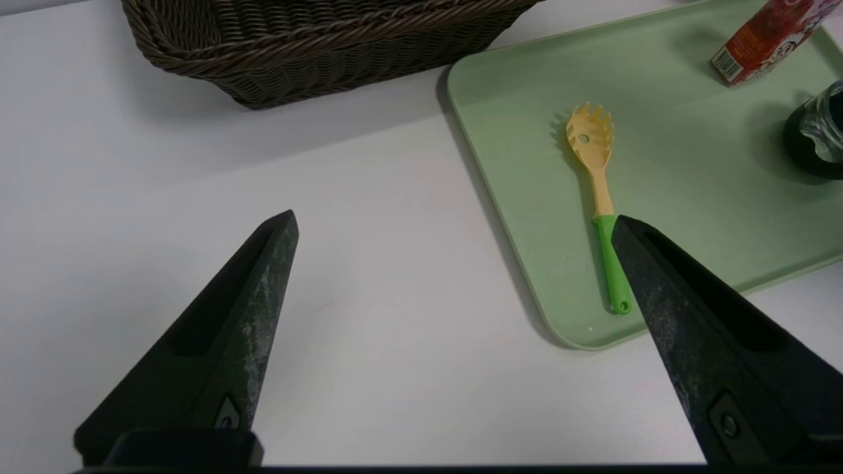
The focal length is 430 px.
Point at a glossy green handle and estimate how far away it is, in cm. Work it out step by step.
Position in the image: (604, 221)
Edges: (603, 215), (624, 314)
Apparent size = √((624 − 603)² + (314 − 215)²) = 101 px
Actual size ≈ 7.6 cm
Depth = focal length × actual size ÷ apparent size = 430 × 7.6 ÷ 101 = 32.4 cm
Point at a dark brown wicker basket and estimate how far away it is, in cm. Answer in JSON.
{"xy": [285, 51], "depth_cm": 26.2}
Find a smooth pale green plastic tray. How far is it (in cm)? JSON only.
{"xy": [707, 180], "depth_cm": 36.1}
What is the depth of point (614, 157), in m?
0.363
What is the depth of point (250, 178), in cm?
34.0
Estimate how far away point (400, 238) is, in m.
0.331
